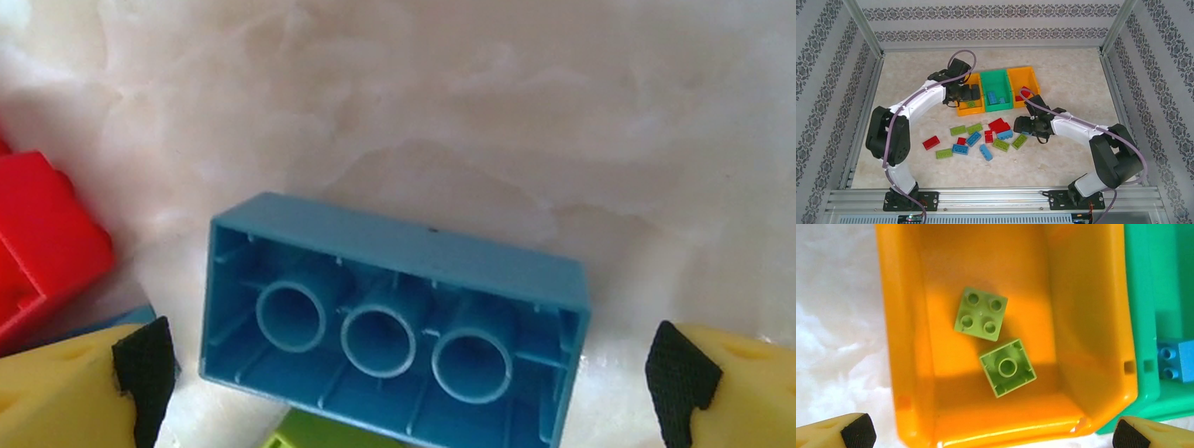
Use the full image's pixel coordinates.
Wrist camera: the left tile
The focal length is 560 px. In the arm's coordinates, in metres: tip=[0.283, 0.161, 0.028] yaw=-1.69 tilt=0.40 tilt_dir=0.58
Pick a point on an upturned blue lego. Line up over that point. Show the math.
Upturned blue lego: at (393, 326)
Where the gripper would land: (411, 347)
Offset right in the picture ~ -0.005 m
Offset up in the picture ~ 0.000 m
Picture right, in the arm's axes = (cos(yaw), sin(yaw)) = (cos(-1.69), sin(-1.69)) = (-0.119, -0.993)
Picture up, in the arm's axes = (-sin(yaw), cos(yaw)) = (0.993, -0.119)
Move = offset right * picture right + offset up * picture up = -0.005 * (-0.119, -0.993) + 0.000 * (0.993, -0.119) = (0.001, 0.005) m
Target = tip + move = (0.283, 0.161) + (0.001, 0.005) = (0.284, 0.166) m
Length of the move = sqrt(0.001**2 + 0.005**2) = 0.005 m
Lined up before moving (within 0.02 m)? 0.005 < 0.02, so yes
